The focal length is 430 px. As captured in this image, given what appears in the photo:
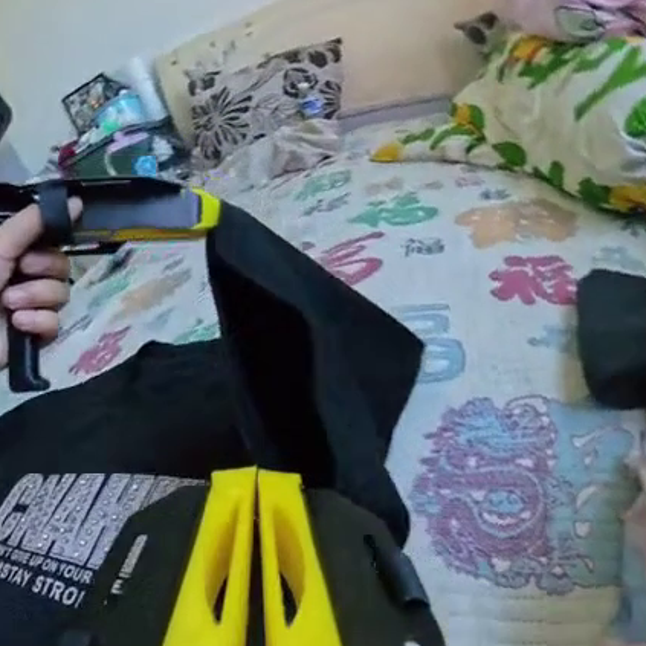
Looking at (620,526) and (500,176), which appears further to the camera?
(500,176)

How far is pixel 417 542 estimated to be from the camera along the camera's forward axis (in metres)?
0.25

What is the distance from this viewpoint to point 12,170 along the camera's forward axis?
7.662 feet

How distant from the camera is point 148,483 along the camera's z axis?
36.0 centimetres

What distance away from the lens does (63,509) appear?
0.36m

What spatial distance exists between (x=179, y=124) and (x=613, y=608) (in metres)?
2.23

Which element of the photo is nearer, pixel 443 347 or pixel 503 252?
pixel 443 347

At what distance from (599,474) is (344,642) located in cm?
28.8

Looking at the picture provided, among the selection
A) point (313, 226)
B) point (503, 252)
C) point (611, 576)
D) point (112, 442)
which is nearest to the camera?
point (611, 576)

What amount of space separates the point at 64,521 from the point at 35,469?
146 mm

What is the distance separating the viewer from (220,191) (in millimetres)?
1388

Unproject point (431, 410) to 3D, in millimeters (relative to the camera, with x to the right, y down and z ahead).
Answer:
(91, 68, 353)

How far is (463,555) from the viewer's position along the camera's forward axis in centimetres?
23.7

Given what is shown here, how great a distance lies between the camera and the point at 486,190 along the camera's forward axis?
790mm

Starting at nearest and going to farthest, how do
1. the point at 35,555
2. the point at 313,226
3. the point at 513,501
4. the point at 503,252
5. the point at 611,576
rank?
1. the point at 611,576
2. the point at 513,501
3. the point at 35,555
4. the point at 503,252
5. the point at 313,226

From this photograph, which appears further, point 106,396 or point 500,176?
point 500,176

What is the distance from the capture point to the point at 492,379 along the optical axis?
367 mm

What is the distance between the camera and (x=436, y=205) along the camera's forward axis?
77.3 centimetres

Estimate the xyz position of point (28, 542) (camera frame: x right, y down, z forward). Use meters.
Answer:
(-0.312, 0.210, 0.339)

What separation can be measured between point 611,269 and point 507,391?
0.27 metres

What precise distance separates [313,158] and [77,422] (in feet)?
3.53

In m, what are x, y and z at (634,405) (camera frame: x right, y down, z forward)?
(0.253, 0.043, 0.303)

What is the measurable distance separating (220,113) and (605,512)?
5.735ft
